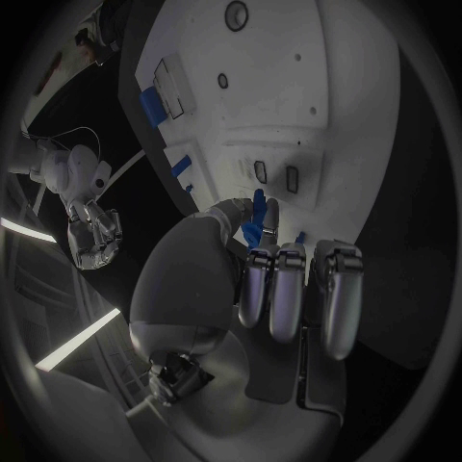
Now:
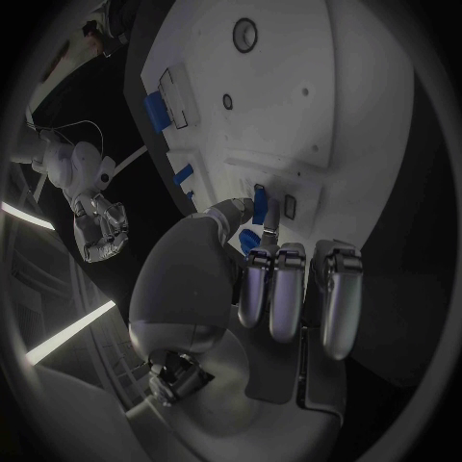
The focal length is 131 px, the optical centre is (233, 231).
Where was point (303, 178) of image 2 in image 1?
[304, 147]
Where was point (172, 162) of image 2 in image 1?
[169, 156]
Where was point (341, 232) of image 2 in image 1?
[346, 200]
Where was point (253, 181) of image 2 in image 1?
[253, 159]
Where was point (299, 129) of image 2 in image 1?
[296, 95]
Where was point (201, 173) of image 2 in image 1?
[200, 164]
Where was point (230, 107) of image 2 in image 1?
[225, 86]
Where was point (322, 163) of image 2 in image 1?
[322, 125]
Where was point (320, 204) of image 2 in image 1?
[323, 173]
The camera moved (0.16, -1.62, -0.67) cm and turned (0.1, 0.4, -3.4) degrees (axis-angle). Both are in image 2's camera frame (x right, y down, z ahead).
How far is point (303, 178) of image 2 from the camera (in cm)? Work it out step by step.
Same point in image 1: (304, 147)
Lens distortion: too large to triangulate
Depth ≈ 9.7 cm
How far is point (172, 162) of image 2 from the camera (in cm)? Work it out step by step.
Same point in image 1: (169, 156)
Lens distortion: too large to triangulate
Depth ≈ 27.4 cm
